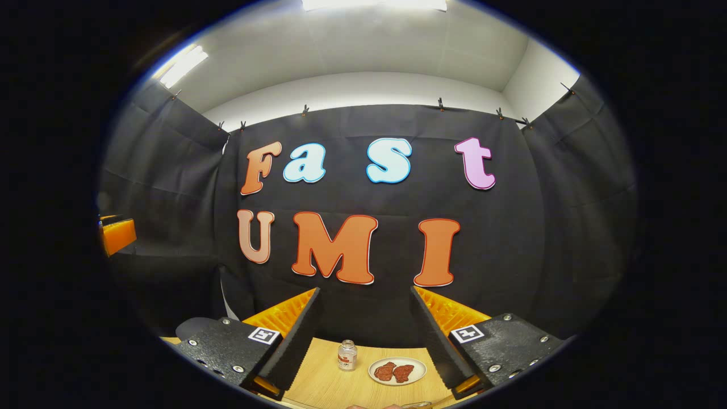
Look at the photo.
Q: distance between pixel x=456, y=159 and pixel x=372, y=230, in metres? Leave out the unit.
0.498

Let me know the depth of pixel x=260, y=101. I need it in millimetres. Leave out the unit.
1287

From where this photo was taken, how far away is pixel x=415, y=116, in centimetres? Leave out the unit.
77.3

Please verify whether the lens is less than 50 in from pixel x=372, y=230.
Yes.

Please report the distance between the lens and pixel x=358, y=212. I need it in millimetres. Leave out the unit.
716

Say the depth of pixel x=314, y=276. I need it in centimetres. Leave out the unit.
70.1

